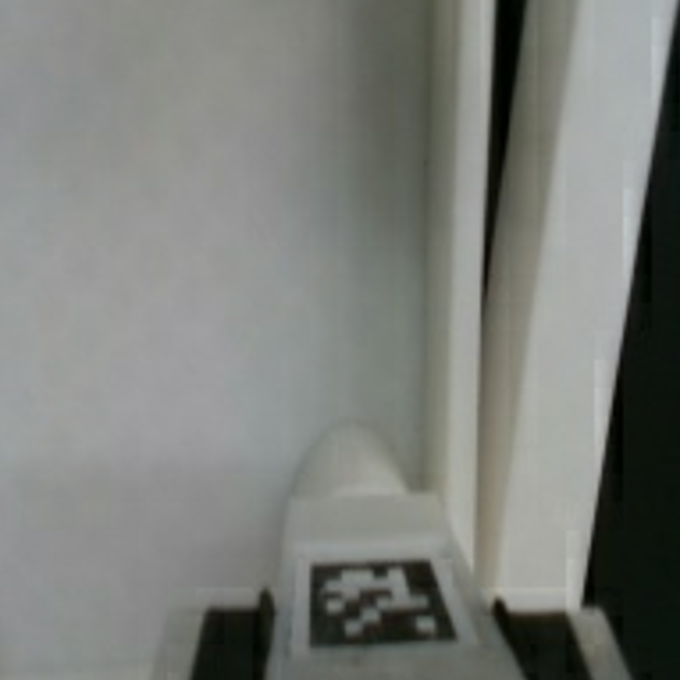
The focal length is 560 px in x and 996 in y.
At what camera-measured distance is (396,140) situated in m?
0.14

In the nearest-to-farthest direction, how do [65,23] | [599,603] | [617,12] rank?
[617,12], [65,23], [599,603]

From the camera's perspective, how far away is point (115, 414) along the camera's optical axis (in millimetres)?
145

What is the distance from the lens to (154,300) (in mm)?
142

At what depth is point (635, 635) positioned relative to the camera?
0.532ft

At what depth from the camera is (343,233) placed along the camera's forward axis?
14.2 cm

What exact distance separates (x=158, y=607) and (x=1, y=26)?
89mm

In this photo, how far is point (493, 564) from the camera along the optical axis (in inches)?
4.97

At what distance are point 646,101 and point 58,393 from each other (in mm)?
141

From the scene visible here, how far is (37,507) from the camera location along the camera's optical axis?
0.481 ft

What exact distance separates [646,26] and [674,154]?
0.04 m

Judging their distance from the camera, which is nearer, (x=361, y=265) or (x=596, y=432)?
(x=596, y=432)

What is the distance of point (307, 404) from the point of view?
0.15 meters

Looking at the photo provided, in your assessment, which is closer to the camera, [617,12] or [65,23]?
[617,12]

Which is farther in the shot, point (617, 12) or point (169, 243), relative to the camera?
point (169, 243)

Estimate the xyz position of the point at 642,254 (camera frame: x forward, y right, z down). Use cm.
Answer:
(15.0, 8.0, -1.3)

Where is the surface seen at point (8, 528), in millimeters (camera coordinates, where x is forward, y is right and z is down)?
(147, -86, 28)

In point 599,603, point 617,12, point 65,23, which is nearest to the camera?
point 617,12

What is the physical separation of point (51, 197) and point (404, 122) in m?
0.09

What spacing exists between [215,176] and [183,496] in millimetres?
48

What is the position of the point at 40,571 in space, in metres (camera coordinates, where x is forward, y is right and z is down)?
(0.149, -0.079, 0.034)

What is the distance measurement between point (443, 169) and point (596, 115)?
0.105 feet

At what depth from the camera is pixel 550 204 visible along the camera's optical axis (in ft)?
0.38
